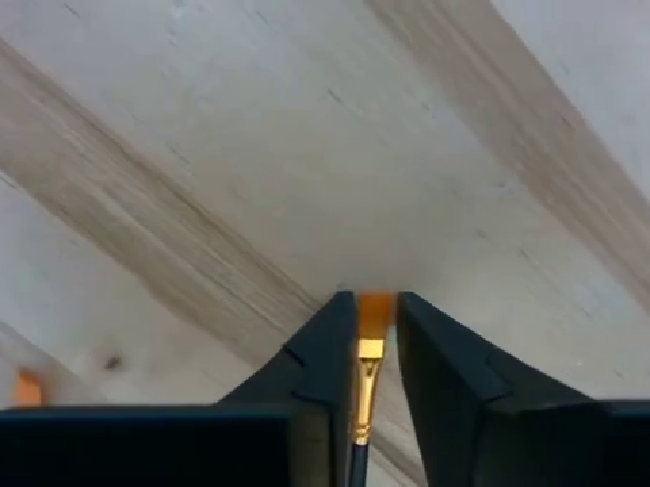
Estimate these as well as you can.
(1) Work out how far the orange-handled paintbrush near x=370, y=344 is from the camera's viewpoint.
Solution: Approx. 94 mm.
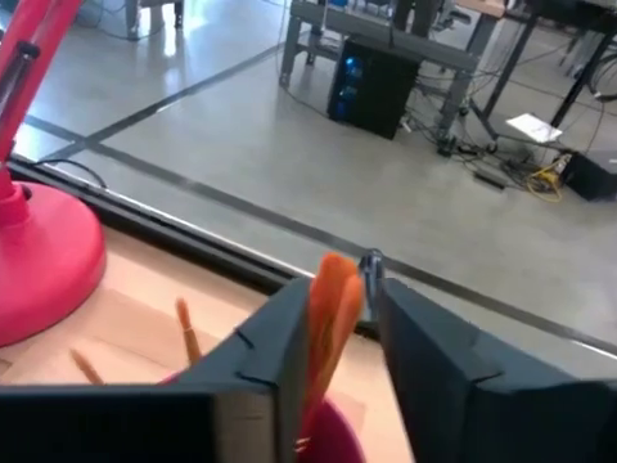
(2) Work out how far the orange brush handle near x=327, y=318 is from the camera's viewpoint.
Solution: Approx. 111 mm.
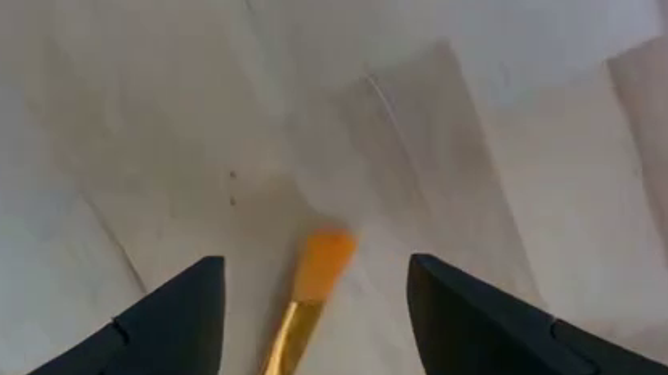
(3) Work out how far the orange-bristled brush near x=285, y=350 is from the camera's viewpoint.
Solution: Approx. 131 mm.
